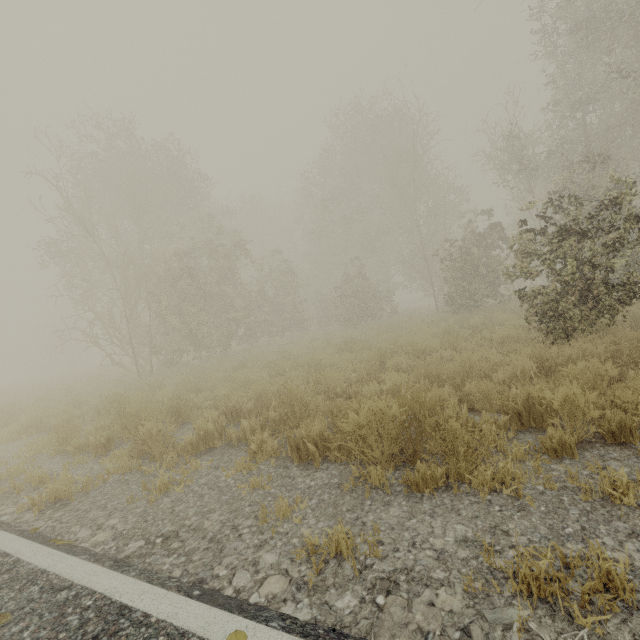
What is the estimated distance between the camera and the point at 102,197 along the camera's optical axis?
19.5 meters

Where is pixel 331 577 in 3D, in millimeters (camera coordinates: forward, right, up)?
(2064, 74, -1661)

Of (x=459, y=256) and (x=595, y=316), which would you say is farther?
(x=459, y=256)

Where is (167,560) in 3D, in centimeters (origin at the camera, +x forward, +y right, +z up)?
(249, -118, -187)

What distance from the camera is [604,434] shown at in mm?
3023

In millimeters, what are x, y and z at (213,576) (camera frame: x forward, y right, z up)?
(2242, -746, -1797)

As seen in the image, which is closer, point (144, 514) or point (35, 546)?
point (35, 546)

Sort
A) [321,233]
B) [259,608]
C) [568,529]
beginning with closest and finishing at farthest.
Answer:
[259,608], [568,529], [321,233]

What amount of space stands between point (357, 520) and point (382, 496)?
14.2 inches

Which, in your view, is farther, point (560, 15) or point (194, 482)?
point (560, 15)

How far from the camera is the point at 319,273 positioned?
30.4 m

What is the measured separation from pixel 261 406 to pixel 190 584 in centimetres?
372

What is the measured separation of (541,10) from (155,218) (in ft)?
60.8

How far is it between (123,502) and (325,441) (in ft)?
7.82

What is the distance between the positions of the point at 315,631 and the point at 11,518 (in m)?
4.10

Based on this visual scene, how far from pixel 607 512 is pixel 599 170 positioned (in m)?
15.8

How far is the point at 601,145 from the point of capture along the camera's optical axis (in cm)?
1256

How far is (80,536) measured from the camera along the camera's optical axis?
3.03 metres

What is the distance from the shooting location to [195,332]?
51.9 ft

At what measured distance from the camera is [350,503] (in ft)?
9.28

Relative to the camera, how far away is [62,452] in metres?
5.84

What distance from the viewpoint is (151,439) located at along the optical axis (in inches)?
195

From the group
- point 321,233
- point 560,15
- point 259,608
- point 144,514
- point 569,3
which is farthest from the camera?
point 321,233
